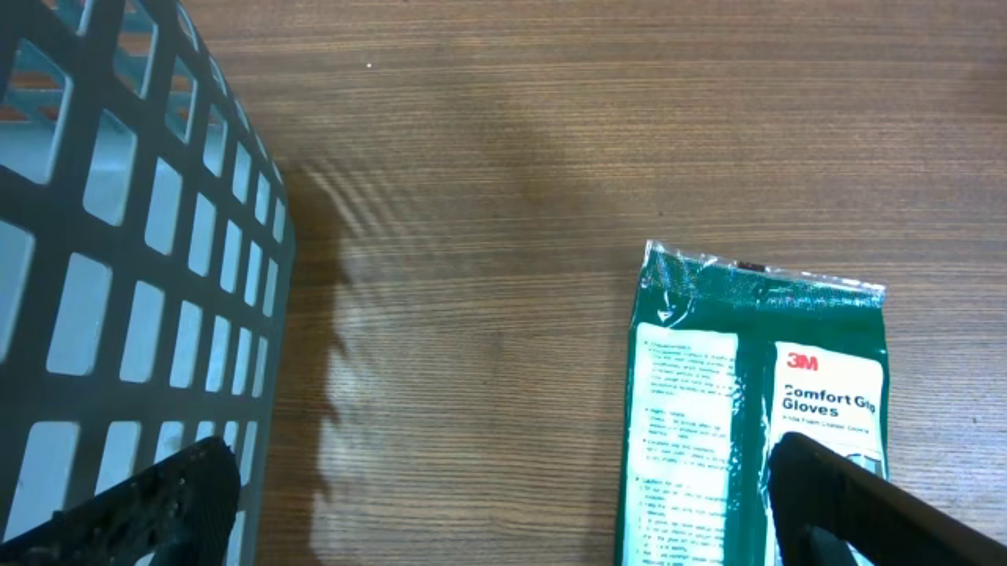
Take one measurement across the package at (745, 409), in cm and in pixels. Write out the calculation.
Physical size ~ 12.9 cm
Edges: (626, 402), (885, 419)
Size in pixels = sqrt((885 - 626)**2 + (419 - 402)**2) = 260 px
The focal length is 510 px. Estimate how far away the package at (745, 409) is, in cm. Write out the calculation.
Depth = focal length * physical size / size in pixels = 510 * 12.9 / 260 = 25.3 cm
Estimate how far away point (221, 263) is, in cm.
18.8
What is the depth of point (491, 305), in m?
0.284
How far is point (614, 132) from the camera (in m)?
0.313
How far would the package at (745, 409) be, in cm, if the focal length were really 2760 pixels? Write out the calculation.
Depth = focal length * physical size / size in pixels = 2760 * 12.9 / 260 = 136.9 cm
